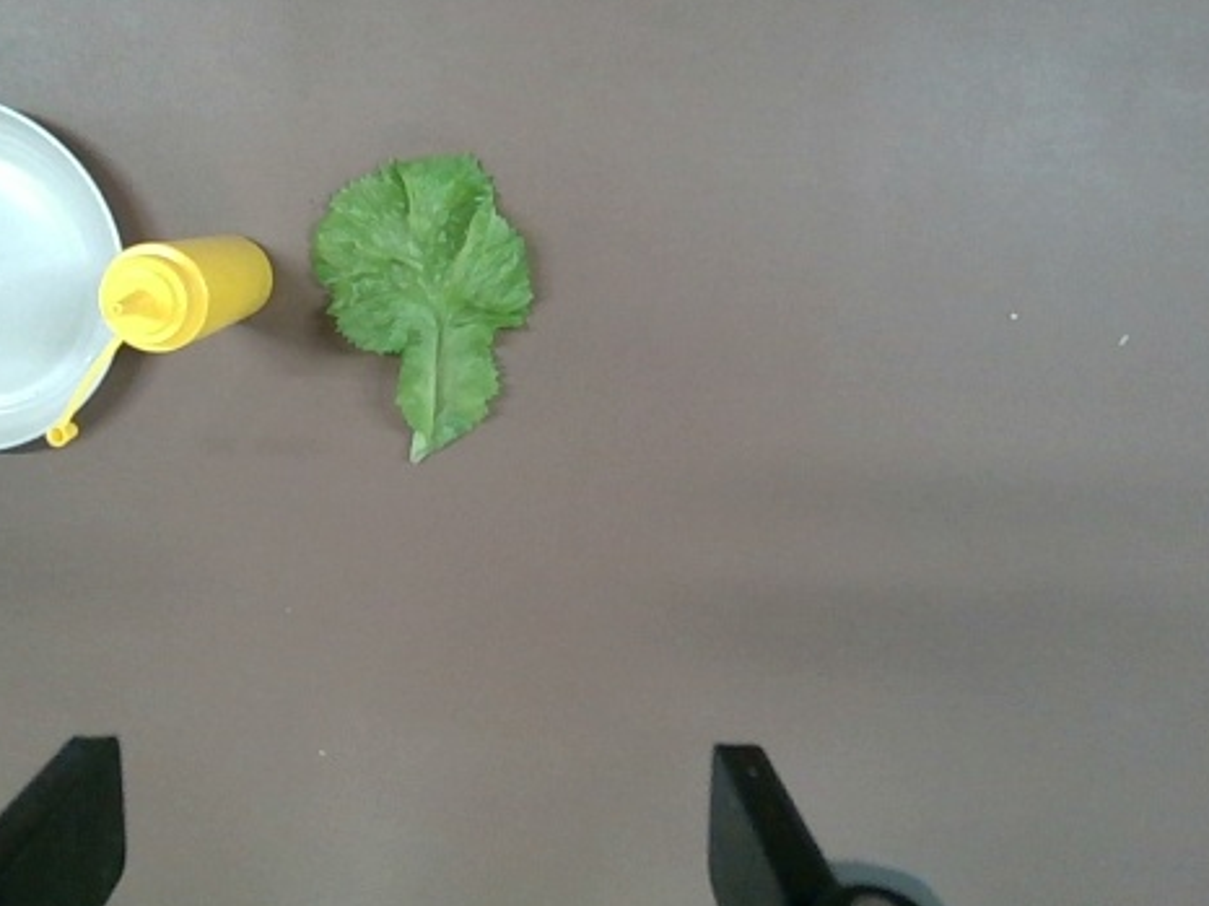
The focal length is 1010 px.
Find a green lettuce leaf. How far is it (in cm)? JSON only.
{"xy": [418, 260], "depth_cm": 55.2}
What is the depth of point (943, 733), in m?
0.614
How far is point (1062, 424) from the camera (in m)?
0.576
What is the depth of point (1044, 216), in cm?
55.4
